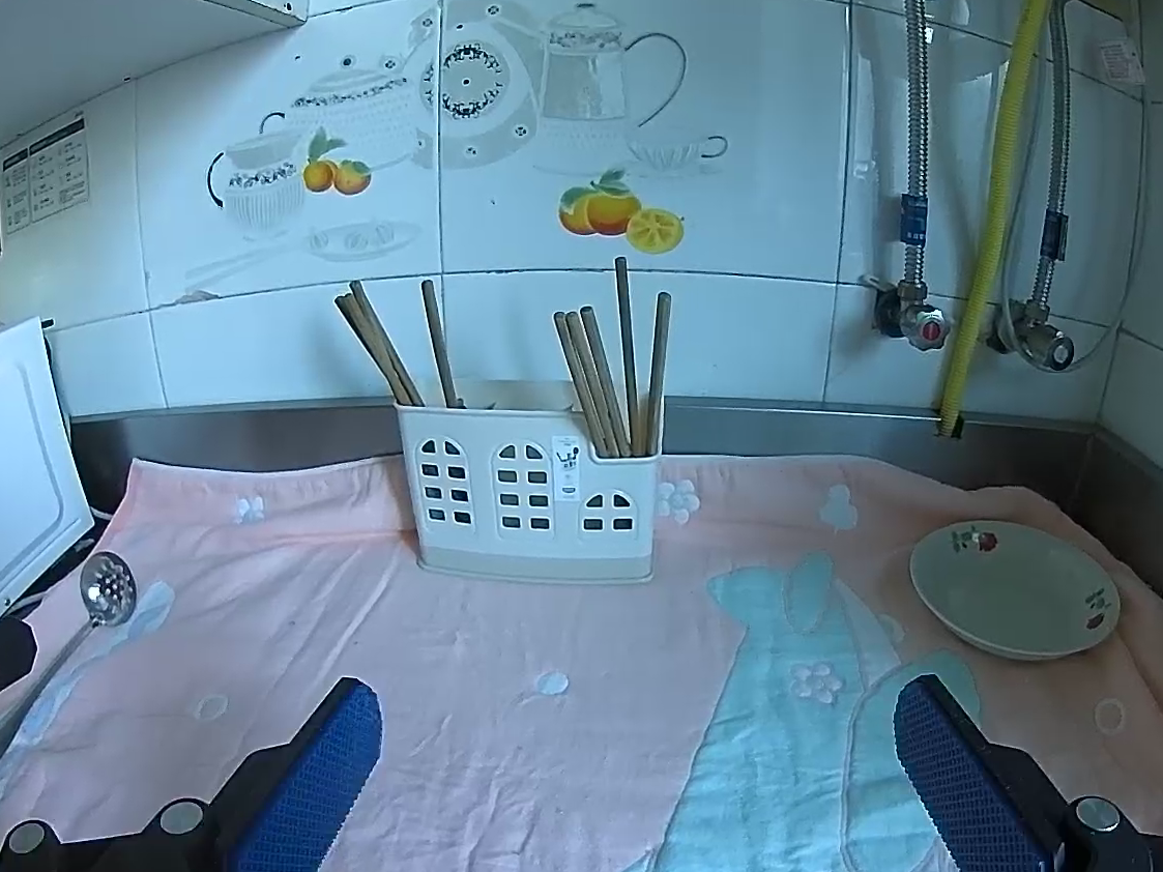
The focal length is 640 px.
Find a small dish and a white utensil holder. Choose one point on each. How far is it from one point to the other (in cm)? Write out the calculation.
Small dish: pixel (1017, 592), depth ~ 46.0 cm
White utensil holder: pixel (511, 485), depth ~ 45.7 cm
Offset in the image plane ~ 41.9 cm
Depth offset = 46.0 - 45.7 = 0.3 cm
Straight-line distance = sqrt(offset in the image plane**2 + depth offset**2) = sqrt(41.9**2 + 0.3**2) = 41.9 cm
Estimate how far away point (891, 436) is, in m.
0.53
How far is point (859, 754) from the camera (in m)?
0.34
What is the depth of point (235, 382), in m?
0.53
